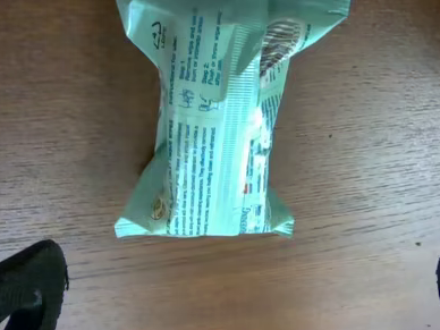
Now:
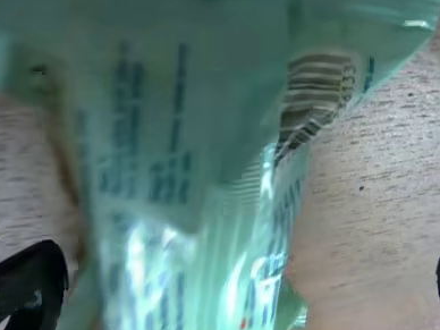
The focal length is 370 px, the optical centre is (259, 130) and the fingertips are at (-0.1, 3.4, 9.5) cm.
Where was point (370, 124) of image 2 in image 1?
[332, 86]
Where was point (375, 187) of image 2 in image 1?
[341, 136]
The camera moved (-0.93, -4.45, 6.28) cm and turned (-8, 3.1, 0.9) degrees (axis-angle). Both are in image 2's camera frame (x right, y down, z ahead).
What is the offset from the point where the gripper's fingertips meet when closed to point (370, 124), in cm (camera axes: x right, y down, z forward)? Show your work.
Match in image 1: (332, 86)
Lens distortion: small
Without the rotation = (332, 86) rotated by (8, -3.1, -0.9) degrees = (312, 32)
Shift in y = 32 - 124 = -92 px
Pixels from centre = 32 - 130 = -98 px
Depth = (focal length × move down - pixels from centre × move ahead) / shift = (370 × (-4.45) - (-98) × 6.28) / (-92) = (-1646.5 - (-615.44)) / (-92) = -1031.06 / (-92) = 11.2 cm
Right of the camera = (x - centre x) × depth / focal length = (370 - 259) × 11.2 / 370 = 3.4 cm
Down from the camera = (y - centre y) × depth / focal length = (124 - 130) × 11.2 / 370 = -0.2 cm
From the fingertips = (right, down, depth) - fingertips = (3.4, -0.2, 11.2) - (-0.1, 3.4, 9.5) = (3.5, -3.6, 1.7) cm
If I closed now, would that point be between the fingertips? no
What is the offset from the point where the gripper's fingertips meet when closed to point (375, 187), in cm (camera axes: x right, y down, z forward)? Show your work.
Match in image 1: (341, 136)
Lens distortion: small
Without the rotation = (341, 136) rotated by (8, -3.1, -0.9) degrees = (320, 83)
Shift in y = 83 - 187 = -104 px
Pixels from centre = 83 - 130 = -47 px
Depth = (focal length × move down - pixels from centre × move ahead) / shift = (370 × (-4.45) - (-47) × 6.28) / (-104) = (-1646.5 - (-295.16)) / (-104) = -1351.34 / (-104) = 13.0 cm
Right of the camera = (x - centre x) × depth / focal length = (375 - 259) × 13.0 / 370 = 4.1 cm
Down from the camera = (y - centre y) × depth / focal length = (187 - 130) × 13.0 / 370 = 2.0 cm
From the fingertips = (right, down, depth) - fingertips = (4.1, 2.0, 13.0) - (-0.1, 3.4, 9.5) = (4.2, -1.4, 3.5) cm
If I closed now, would that point be between the fingertips? no
